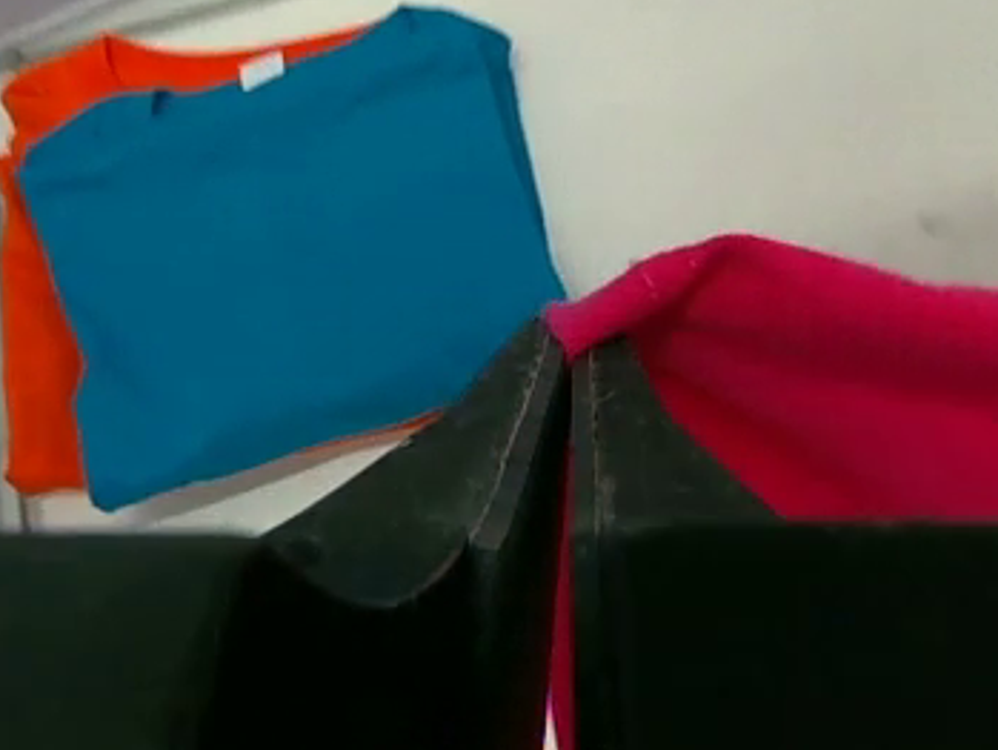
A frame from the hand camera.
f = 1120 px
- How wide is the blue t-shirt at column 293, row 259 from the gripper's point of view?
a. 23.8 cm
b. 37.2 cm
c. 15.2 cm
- a
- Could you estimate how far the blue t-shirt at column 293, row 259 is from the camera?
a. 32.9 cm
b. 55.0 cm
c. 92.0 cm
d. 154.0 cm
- b
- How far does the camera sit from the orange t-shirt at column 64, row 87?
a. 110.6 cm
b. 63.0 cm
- b
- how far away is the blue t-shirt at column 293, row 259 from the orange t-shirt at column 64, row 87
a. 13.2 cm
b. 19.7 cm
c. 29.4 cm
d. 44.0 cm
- b
